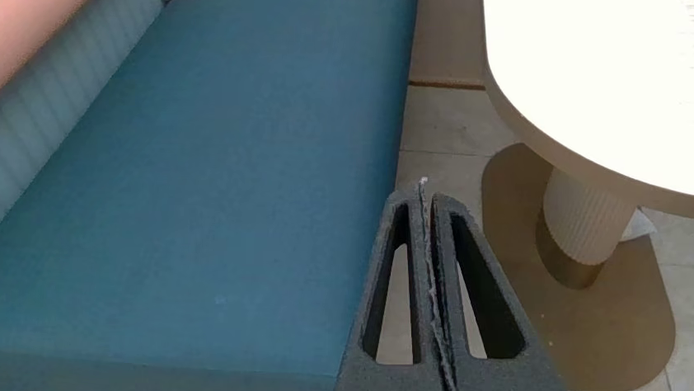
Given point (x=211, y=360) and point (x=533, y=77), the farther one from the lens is point (x=211, y=360).
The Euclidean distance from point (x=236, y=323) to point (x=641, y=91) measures 0.438 m.
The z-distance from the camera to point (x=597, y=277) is 1.113 m.
